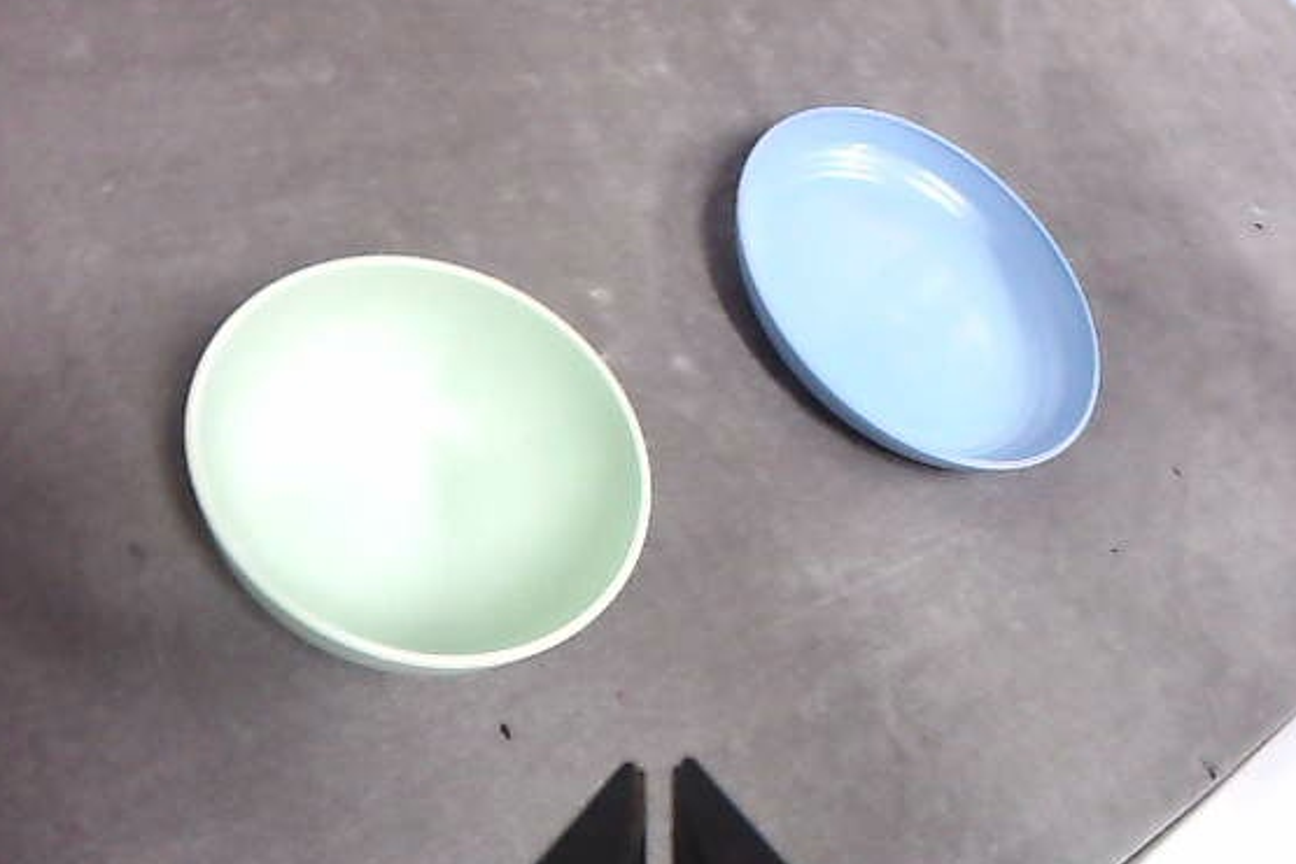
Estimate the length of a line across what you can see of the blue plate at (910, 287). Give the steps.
True size: about 20.1 cm
Opposite edges: (760, 139), (1067, 445)
Size in the image = sqrt((1067 - 760)^2 + (445 - 139)^2) = 433 px
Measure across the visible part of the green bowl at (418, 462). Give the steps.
True size: about 14.1 cm
Opposite edges: (189, 463), (646, 463)
Size in the image = 646 - 189 = 457 px
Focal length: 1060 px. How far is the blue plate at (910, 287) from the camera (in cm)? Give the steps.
Depth = focal length * true size / size in the image = 1060 * 20.1 / 433 = 49.2 cm
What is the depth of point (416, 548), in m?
0.351
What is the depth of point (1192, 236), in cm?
66.8
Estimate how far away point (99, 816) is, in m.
0.287
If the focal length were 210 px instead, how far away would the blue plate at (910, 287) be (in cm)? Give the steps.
Depth = focal length * true size / size in the image = 210 * 20.1 / 433 = 9.7 cm
